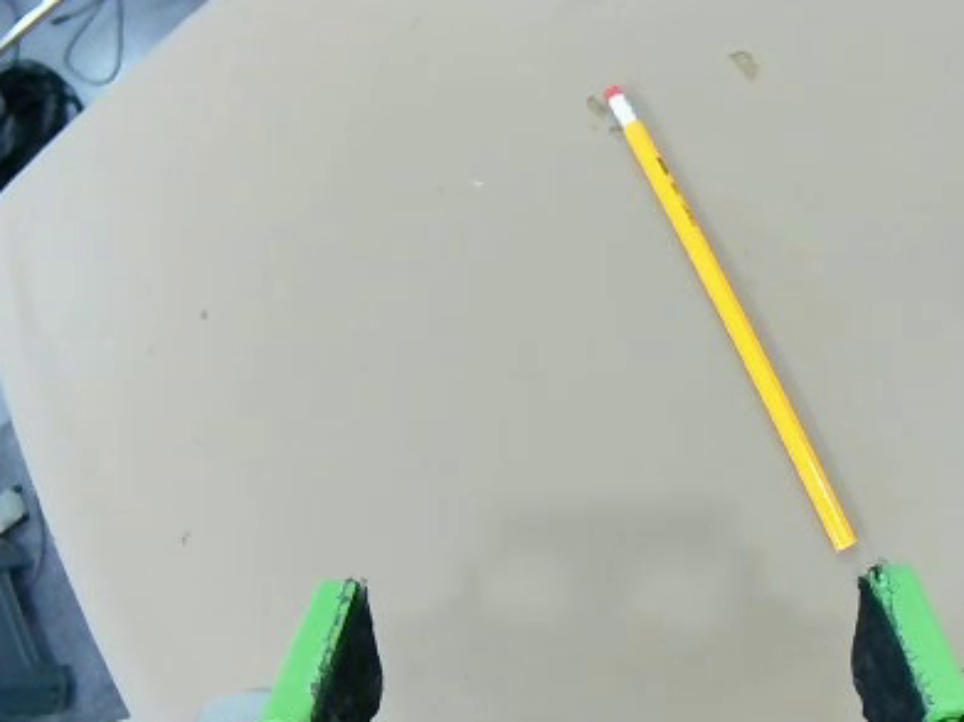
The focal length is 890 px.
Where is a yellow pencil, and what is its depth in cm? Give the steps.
Location: (654, 168)
Opposite edges: (615, 87), (848, 546)
Size in pixels = sqrt((848 - 615)^2 + (546 - 87)^2) = 515 px
True size ≈ 18.5 cm
Depth = focal length * true size / size in pixels = 890 * 18.5 / 515 = 32.0 cm
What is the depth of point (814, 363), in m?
0.301
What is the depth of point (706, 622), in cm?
29.7
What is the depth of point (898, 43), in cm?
30.8
